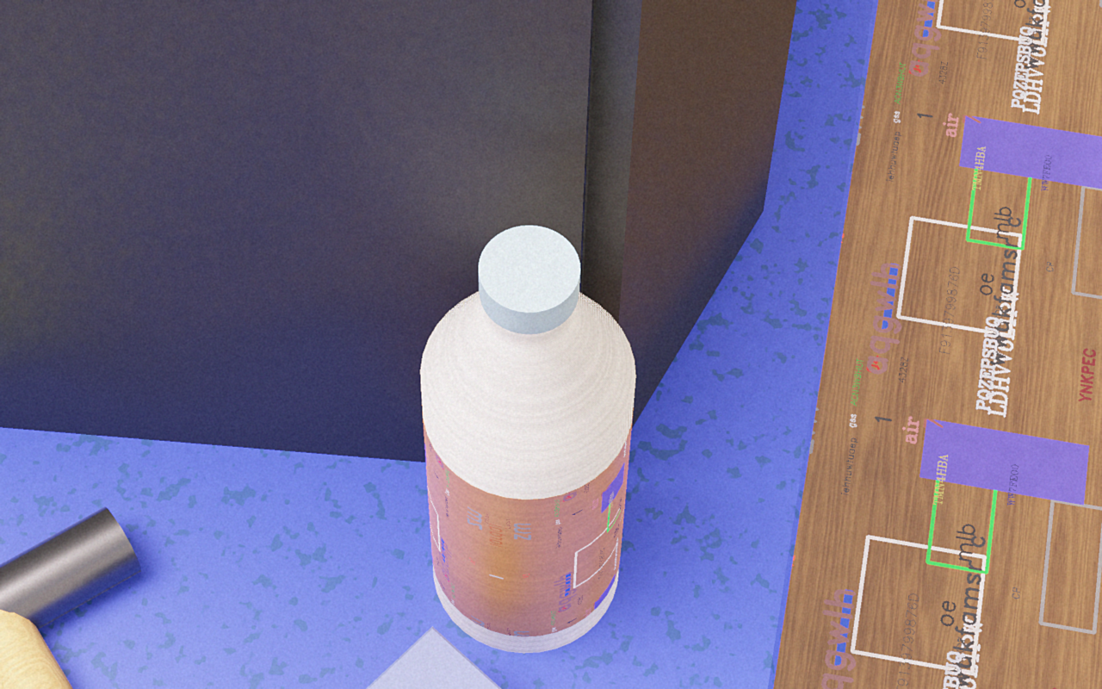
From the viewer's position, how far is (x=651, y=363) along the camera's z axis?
0.934 metres

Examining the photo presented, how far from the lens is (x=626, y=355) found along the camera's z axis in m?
0.799

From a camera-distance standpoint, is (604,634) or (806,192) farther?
(806,192)

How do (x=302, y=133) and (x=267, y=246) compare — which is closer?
(x=302, y=133)

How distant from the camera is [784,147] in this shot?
102.3 cm

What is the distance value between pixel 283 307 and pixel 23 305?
0.092 meters

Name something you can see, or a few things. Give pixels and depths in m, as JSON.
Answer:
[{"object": "bottle", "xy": [527, 448], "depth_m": 0.781}]

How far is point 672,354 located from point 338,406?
0.437 ft

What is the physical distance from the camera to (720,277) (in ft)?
3.224

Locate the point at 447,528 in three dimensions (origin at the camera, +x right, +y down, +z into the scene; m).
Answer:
(-0.035, 0.062, 0.851)

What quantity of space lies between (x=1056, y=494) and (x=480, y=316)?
1097 millimetres

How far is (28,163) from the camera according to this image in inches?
31.22

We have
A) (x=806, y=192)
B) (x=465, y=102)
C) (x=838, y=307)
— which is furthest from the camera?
(x=838, y=307)

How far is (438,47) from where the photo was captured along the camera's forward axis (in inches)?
28.41

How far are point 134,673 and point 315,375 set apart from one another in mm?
125

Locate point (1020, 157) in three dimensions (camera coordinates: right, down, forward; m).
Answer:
(0.359, -0.143, 1.933)

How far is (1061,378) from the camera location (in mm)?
1838

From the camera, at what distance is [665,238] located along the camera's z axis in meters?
0.861
